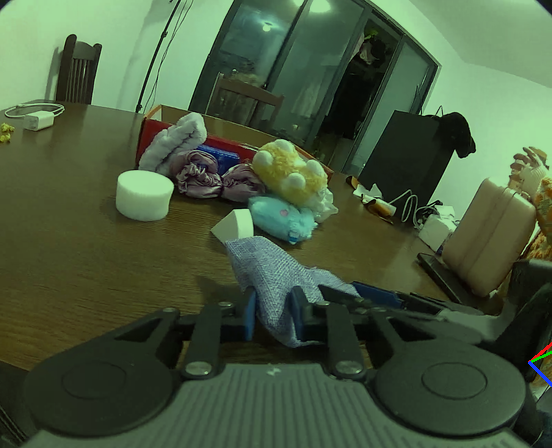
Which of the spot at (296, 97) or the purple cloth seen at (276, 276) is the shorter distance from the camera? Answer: purple cloth seen at (276, 276)
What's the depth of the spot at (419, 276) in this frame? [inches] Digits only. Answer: 14.9
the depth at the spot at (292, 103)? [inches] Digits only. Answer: 84.2
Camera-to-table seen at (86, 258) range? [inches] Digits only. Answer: 6.1
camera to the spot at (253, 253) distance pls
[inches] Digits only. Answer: 6.6
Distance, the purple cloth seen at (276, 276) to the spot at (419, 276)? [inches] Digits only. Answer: 13.1
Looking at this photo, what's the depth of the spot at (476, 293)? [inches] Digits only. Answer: 15.6
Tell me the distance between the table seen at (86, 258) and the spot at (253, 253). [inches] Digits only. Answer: 5.0
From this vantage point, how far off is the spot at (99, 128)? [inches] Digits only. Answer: 15.9
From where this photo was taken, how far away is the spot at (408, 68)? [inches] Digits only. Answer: 83.8
